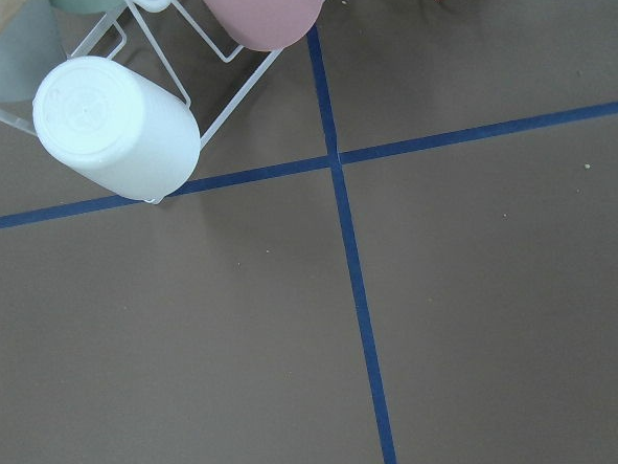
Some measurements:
Q1. Range to the spot at pixel (162, 74) in metres? Answer in JSON.
A1. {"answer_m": 0.402}

Q2. In this picture, how far from the camera is the spot at pixel (277, 29) in metres? Answer in JSON.
A2. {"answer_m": 0.320}

Q3. distance from camera to the spot at pixel (371, 325) in metres? Answer in JSON.
A3. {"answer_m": 0.393}

Q4. What is the true 3D distance from the spot at pixel (162, 74) to the spot at pixel (50, 387) in metres? Answer in JSON.
A4. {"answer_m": 0.275}

Q5. Give the depth of the spot at pixel (50, 387) relative to the camera. (Unit: metres) Answer in JSON.
A5. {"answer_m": 0.399}

Q6. Let me check the distance from the spot at pixel (323, 9) to the spot at pixel (371, 325). (Unit: metres) Answer in JSON.
A6. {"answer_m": 0.262}

Q7. distance from the spot at pixel (318, 65) to the spot at pixel (576, 269) in metres? Answer in JSON.
A7. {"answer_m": 0.265}

Q8. From this vantage point, how far off is the spot at pixel (318, 65) in metres? Answer in JSON.
A8. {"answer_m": 0.402}

